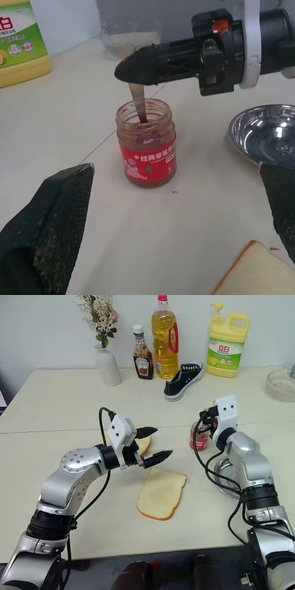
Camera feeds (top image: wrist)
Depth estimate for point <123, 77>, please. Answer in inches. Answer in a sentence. The estimated depth of point <123, 77> from the camera is 8.0 inches.
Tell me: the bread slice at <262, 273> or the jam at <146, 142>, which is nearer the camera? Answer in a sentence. The bread slice at <262, 273> and the jam at <146, 142> differ in depth, and the closer of them is the bread slice.
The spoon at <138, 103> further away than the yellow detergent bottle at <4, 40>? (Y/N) N
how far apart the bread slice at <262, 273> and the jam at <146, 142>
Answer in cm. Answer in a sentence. The segment joining the bread slice at <262, 273> and the jam at <146, 142> has a length of 14.0 centimeters.
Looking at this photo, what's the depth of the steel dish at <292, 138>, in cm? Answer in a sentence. Along the camera's viewing axis, the steel dish at <292, 138> is 28.8 centimeters out.
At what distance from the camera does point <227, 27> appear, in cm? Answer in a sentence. The z-distance from the camera to point <227, 27> is 17.0 centimeters.
